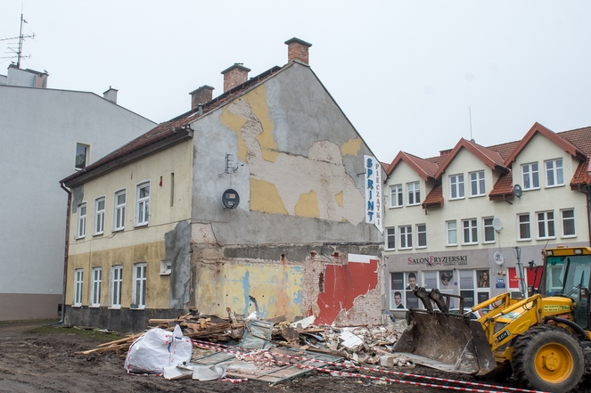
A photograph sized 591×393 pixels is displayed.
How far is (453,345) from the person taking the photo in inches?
423

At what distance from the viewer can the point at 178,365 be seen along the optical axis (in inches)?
453

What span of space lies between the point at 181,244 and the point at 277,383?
7.86 m

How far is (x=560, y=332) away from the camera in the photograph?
9.74m

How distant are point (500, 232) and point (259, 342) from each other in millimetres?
23644

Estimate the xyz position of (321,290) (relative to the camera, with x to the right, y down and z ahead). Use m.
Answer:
(0.87, 3.22, 19.93)

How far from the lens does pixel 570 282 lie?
35.9 ft

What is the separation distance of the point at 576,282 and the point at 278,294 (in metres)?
9.63

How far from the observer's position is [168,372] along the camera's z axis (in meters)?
11.2

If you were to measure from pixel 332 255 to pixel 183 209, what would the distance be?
563 cm

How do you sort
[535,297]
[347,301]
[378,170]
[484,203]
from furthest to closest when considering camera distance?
1. [484,203]
2. [378,170]
3. [347,301]
4. [535,297]

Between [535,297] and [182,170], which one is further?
[182,170]

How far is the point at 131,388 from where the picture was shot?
9.89 m

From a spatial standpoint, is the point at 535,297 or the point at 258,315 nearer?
the point at 535,297

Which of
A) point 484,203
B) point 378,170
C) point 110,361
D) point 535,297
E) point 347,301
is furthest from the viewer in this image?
point 484,203

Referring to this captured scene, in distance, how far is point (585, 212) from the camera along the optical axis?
1221 inches

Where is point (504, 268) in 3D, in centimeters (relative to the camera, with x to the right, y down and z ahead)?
(1162, 403, 3320)

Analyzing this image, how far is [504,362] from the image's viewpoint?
403 inches

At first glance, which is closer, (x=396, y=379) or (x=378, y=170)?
(x=396, y=379)

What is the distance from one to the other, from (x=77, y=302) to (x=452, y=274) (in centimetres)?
2192

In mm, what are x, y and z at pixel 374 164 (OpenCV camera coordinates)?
(3267, -1316, 24638)

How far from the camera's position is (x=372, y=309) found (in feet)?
70.9

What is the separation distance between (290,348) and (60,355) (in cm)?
591
